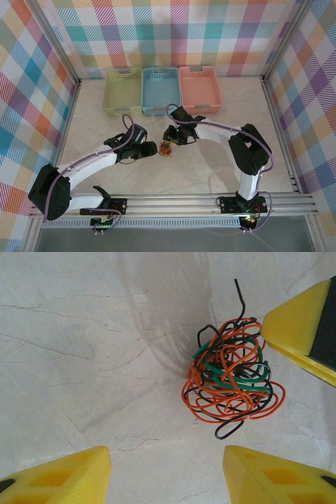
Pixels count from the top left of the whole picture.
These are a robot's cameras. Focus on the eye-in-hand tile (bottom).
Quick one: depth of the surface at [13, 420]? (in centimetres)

12.6 centimetres

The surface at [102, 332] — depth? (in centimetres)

14.2 centimetres

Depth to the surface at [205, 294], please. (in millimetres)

172 millimetres

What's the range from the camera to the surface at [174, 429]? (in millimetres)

175 millimetres

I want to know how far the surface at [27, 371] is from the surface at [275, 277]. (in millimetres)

230 millimetres

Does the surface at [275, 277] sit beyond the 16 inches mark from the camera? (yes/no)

No

